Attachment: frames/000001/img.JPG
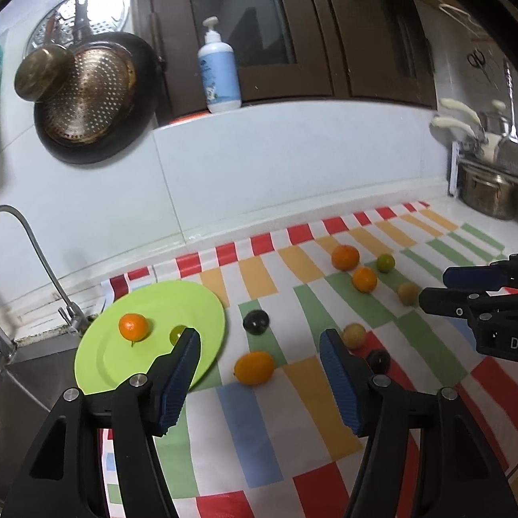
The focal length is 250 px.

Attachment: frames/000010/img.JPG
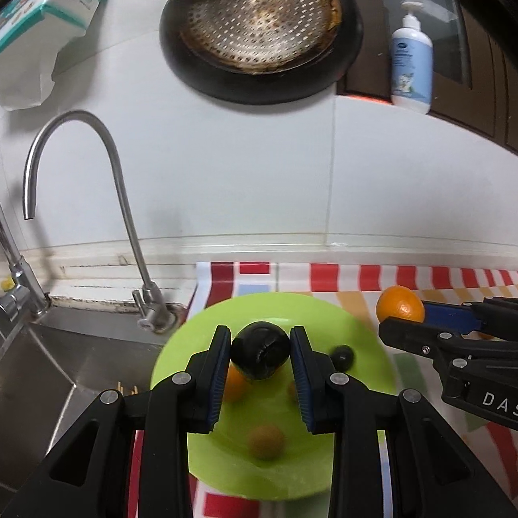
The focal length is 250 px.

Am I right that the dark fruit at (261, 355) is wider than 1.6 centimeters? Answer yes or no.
yes
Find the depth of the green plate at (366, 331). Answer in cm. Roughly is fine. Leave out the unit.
23
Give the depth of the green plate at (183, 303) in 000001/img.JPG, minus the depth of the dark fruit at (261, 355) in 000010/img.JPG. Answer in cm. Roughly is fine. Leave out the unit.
22
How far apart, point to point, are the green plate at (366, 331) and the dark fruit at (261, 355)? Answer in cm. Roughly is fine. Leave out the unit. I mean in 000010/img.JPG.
17
